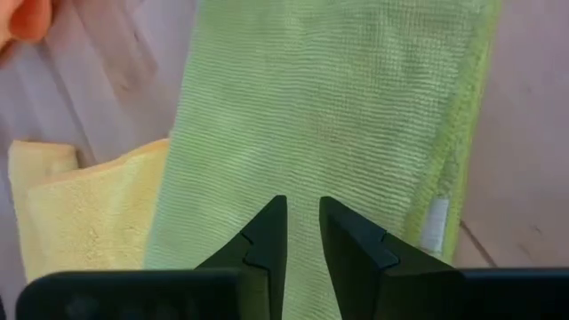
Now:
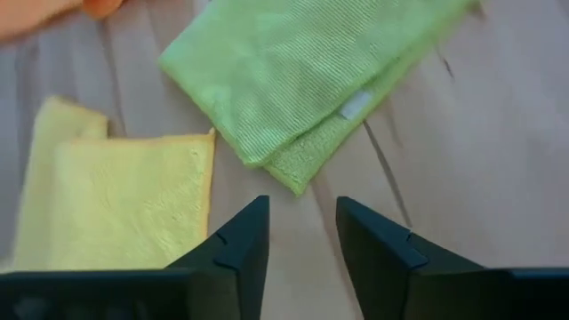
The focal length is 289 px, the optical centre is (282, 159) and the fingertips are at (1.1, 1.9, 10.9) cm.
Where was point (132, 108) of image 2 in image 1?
[93, 130]
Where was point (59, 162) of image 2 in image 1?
[36, 208]
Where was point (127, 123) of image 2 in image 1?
[93, 147]
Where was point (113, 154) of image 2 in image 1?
[86, 185]
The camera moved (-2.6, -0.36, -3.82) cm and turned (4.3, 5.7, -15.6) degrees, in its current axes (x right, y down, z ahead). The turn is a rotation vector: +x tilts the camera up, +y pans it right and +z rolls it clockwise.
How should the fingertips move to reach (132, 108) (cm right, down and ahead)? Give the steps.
In image 1: (93, 130)
Lens distortion: small
With the camera's turn undone = (93, 130) rotated by (-4.3, -5.7, 15.6) degrees = (65, 94)
Shift in x = 65 - 132 = -67 px
Pixels from centre = 65 - 282 = -217 px
Depth = (focal length × move right - pixels from centre × move ahead) / shift = (289 × (-2.6) - (-217) × (-3.82)) / (-67) = (-751.4 - 828.94) / (-67) = -1580.34 / (-67) = 23.6 cm
Right of the camera ≈ -12.4 cm
Down from the camera ≈ -4.2 cm
Offset = (right, down, depth) - fingertips = (-12.4, -4.2, 23.6) - (1.1, 1.9, 10.9) = (-13.5, -6.1, 12.7) cm
Is that point where the fingertips would close? no
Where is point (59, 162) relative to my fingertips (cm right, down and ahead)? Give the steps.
In image 1: (36, 208)
Lens distortion: small
With the camera's turn undone = (36, 208) rotated by (-4.3, -5.7, 15.6) degrees = (-28, 156)
Shift in x = -28 - 59 = -87 px
Pixels from centre = -28 - 282 = -310 px
Depth = (focal length × move right - pixels from centre × move ahead) / shift = (289 × (-2.6) - (-310) × (-3.82)) / (-87) = (-751.4 - 1184.2) / (-87) = -1935.6 / (-87) = 22.2 cm
Right of the camera ≈ -17.4 cm
Down from the camera ≈ 0.2 cm
Offset = (right, down, depth) - fingertips = (-17.4, 0.2, 22.2) - (1.1, 1.9, 10.9) = (-18.5, -1.7, 11.3) cm
Is that point where the fingertips would close? no
